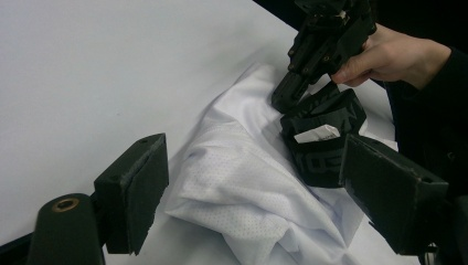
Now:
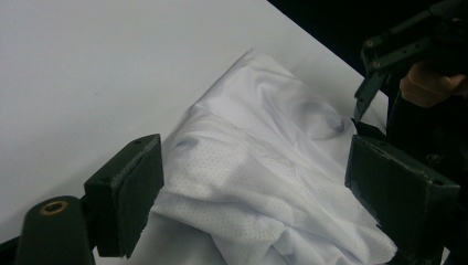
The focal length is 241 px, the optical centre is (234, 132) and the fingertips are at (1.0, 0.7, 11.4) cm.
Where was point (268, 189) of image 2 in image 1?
[272, 187]
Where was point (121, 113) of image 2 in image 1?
[140, 129]
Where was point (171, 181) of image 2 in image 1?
[184, 187]
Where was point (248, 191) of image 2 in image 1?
[253, 190]
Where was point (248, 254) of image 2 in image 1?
[256, 250]
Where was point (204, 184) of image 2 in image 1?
[213, 187]
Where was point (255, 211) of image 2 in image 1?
[261, 210]
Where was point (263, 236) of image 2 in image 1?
[268, 234]
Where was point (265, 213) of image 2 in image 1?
[270, 211]
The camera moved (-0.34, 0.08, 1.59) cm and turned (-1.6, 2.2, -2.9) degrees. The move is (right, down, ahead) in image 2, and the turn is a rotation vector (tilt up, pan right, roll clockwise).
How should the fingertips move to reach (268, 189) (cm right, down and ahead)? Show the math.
In image 1: (272, 187)
Lens distortion: small
Without the rotation = (272, 187) rotated by (1.6, -2.2, 2.9) degrees = (260, 181)
Parallax in x = 260 - 268 = -8 px, too small to triangulate
Depth by eye ≈ 14.0 cm
Right of the camera = (x - centre x) × depth / focal length = (268 - 234) × 14.0 / 241 = 2.0 cm
Down from the camera = (y - centre y) × depth / focal length = (189 - 132) × 14.0 / 241 = 3.3 cm
From the fingertips = (right, down, depth) - fingertips = (2.0, 3.3, 14.0) - (1.0, 0.7, 11.4) = (1.0, 2.6, 2.6) cm
If I closed now, would that point be between the fingertips? no
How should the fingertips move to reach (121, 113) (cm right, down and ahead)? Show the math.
In image 1: (140, 129)
Lens distortion: small
Without the rotation = (140, 129) rotated by (1.6, -2.2, 2.9) degrees = (130, 117)
Parallax in x = 130 - 121 = 9 px, too small to triangulate
Depth by eye ≈ 16.1 cm
Right of the camera = (x - centre x) × depth / focal length = (121 - 234) × 16.1 / 241 = -7.5 cm
Down from the camera = (y - centre y) × depth / focal length = (113 - 132) × 16.1 / 241 = -1.3 cm
From the fingertips = (right, down, depth) - fingertips = (-7.5, -1.3, 16.1) - (1.0, 0.7, 11.4) = (-8.5, -2.0, 4.7) cm
If I closed now, would that point be between the fingertips? no
